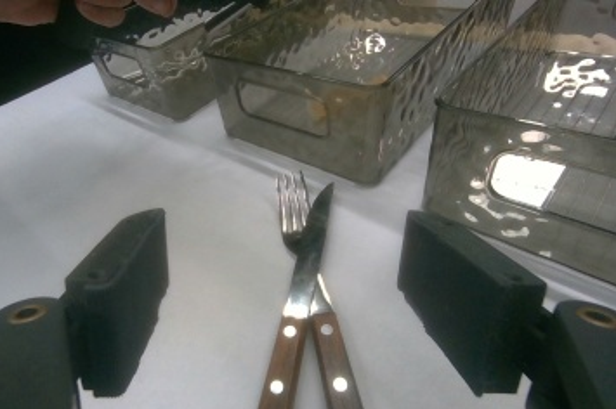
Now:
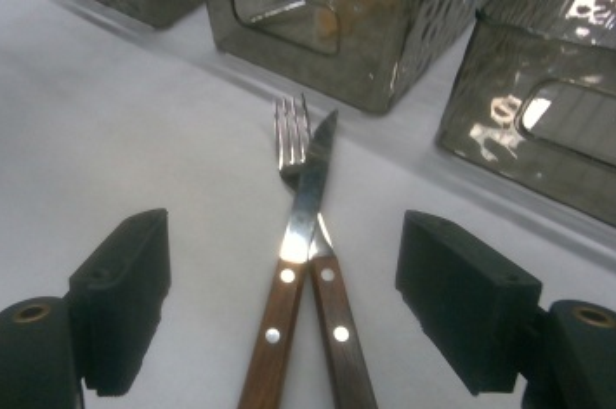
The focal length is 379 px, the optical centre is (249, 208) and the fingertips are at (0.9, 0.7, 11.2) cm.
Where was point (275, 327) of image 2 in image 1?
[279, 379]
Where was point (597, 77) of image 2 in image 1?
[547, 145]
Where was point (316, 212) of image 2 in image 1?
[316, 273]
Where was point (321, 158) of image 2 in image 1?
[320, 225]
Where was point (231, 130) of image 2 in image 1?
[239, 204]
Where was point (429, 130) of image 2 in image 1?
[417, 197]
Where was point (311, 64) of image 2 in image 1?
[308, 145]
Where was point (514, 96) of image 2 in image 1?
[482, 164]
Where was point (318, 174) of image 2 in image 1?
[316, 238]
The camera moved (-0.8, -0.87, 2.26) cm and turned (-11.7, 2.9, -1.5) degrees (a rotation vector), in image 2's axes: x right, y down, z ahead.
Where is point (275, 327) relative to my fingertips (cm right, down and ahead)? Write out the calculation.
Same point in image 1: (279, 379)
Lens distortion: small
With the camera's turn undone = (279, 379) rotated by (11.7, -2.9, 1.5) degrees = (255, 293)
Disparity in y = 293 - 327 = -34 px
Pixels from centre = 293 - 208 = 85 px
Depth = (focal length * move down - pixels from centre * move ahead) / disparity = (379 * (-0.87) - 85 * 2.26) / (-34) = (-329.73 - 192.1) / (-34) = -521.83 / (-34) = 15.3 cm
Right of the camera = (x - centre x) * depth / focal length = (275 - 249) * 15.3 / 379 = 1.0 cm
Down from the camera = (y - centre y) * depth / focal length = (327 - 208) * 15.3 / 379 = 4.8 cm
From the fingertips = (right, down, depth) - fingertips = (1.0, 4.8, 15.3) - (0.9, 0.7, 11.2) = (0.1, 4.1, 4.1) cm
Is that point where the fingertips would close? no
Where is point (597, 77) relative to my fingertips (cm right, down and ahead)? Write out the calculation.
Same point in image 1: (547, 145)
Lens distortion: small
With the camera's turn undone = (547, 145) rotated by (11.7, -2.9, 1.5) degrees = (534, 74)
Disparity in x = 534 - 597 = -63 px
Pixels from centre = 534 - 249 = 285 px
Depth = (focal length * move right - pixels from centre * move ahead) / disparity = (379 * (-0.8) - 285 * 2.26) / (-63) = (-303.2 - 644.1) / (-63) = -947.3 / (-63) = 15.0 cm
Right of the camera = (x - centre x) * depth / focal length = (597 - 249) * 15.0 / 379 = 13.8 cm
Down from the camera = (y - centre y) * depth / focal length = (77 - 208) * 15.0 / 379 = -5.2 cm
From the fingertips = (right, down, depth) - fingertips = (13.8, -5.2, 15.0) - (0.9, 0.7, 11.2) = (12.9, -5.9, 3.8) cm
Is that point where the fingertips would close? no
